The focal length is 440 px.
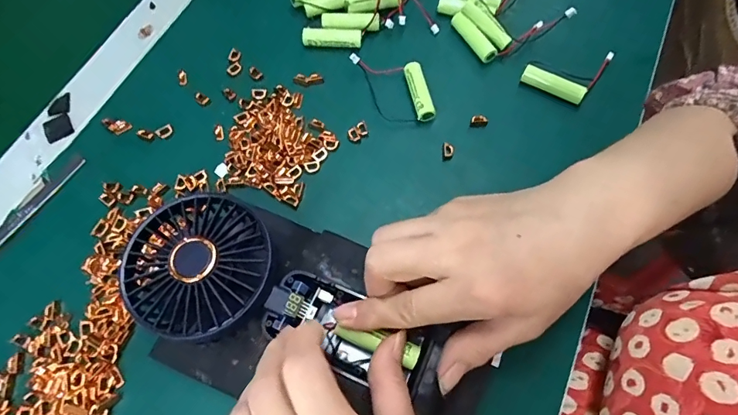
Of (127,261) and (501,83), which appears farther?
(501,83)

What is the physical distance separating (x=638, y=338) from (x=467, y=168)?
0.520 ft

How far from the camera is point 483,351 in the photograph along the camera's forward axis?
0.234 metres

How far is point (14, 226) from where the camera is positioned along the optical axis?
31.9cm

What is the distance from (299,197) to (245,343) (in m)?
0.108

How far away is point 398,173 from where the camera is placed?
0.339 m

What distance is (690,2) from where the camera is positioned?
0.390 meters

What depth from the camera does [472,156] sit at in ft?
1.133

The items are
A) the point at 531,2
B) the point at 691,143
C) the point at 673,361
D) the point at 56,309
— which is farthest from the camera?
the point at 531,2

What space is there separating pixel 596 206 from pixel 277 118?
236 millimetres

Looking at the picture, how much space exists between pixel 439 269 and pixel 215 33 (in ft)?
0.999

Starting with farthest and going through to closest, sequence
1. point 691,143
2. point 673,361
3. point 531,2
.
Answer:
point 531,2
point 691,143
point 673,361

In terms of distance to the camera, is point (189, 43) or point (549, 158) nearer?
point (549, 158)

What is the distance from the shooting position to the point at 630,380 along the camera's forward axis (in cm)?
23.8

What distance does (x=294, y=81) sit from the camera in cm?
37.0

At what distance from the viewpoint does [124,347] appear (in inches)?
11.24

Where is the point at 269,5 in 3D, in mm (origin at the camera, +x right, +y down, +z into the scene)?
(-91, -185, 407)

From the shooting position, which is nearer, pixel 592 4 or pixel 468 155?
pixel 468 155

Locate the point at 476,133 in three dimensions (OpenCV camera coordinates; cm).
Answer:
(8.5, -5.8, 35.2)

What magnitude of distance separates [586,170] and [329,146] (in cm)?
18.3

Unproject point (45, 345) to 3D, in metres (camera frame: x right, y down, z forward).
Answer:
(-0.208, 0.089, 0.286)

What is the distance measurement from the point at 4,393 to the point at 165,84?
245 millimetres

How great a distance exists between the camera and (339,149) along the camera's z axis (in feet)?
1.135
